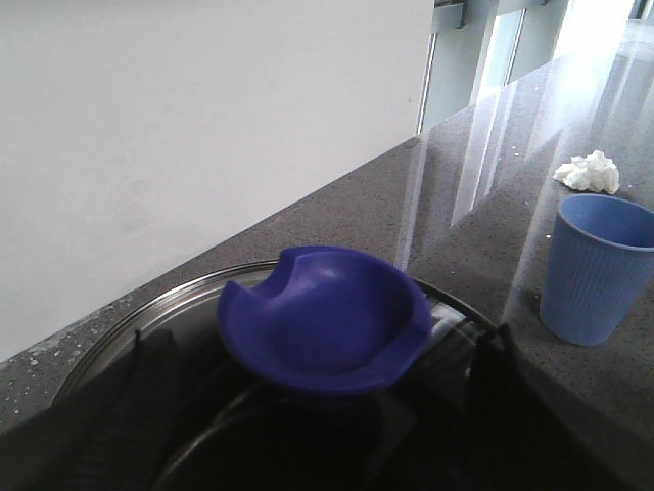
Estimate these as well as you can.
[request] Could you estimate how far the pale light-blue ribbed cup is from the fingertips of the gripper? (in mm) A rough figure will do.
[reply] 321 millimeters.
